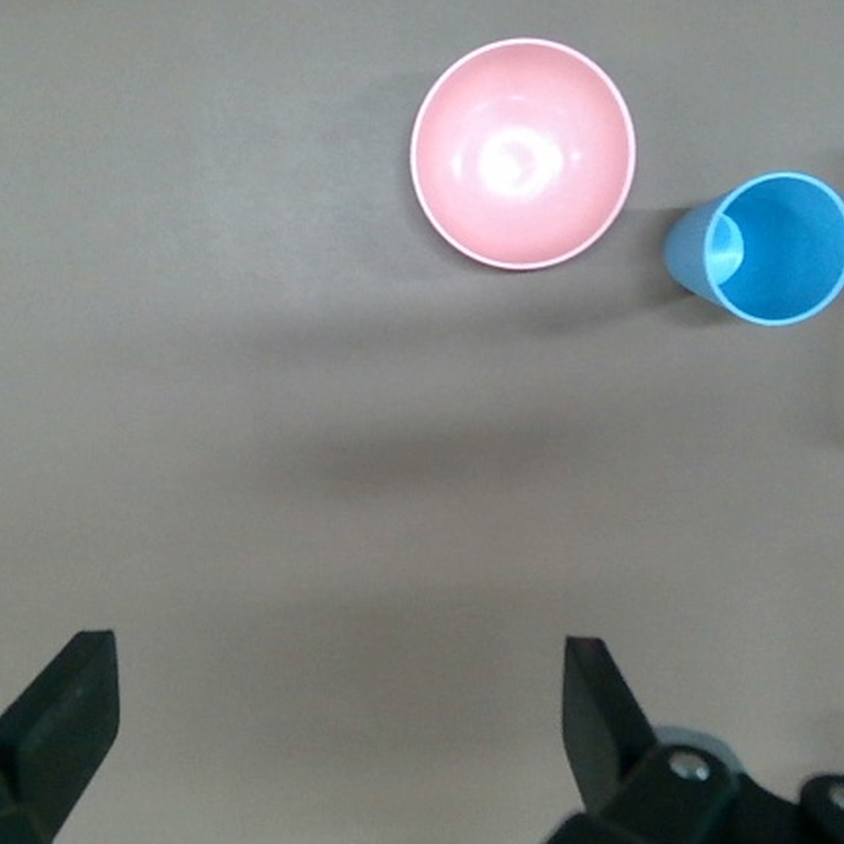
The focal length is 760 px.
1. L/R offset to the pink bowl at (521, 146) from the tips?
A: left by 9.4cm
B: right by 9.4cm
B
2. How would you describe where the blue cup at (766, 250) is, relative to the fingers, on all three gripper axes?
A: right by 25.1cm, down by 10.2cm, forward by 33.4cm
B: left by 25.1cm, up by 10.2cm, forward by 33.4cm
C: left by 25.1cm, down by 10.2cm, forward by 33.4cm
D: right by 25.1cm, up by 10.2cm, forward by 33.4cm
D
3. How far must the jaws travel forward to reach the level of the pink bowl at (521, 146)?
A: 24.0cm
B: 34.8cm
B
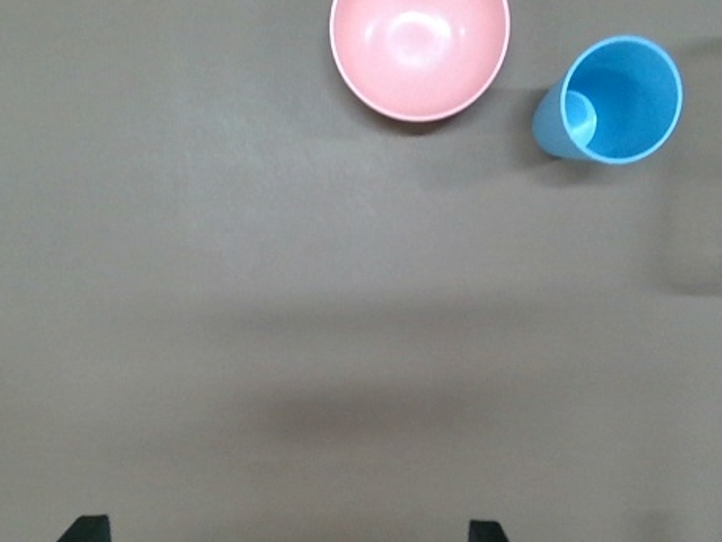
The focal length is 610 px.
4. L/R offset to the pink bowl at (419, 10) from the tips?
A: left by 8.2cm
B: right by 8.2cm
B
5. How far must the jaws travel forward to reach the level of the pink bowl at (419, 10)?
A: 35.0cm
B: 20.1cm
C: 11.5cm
A
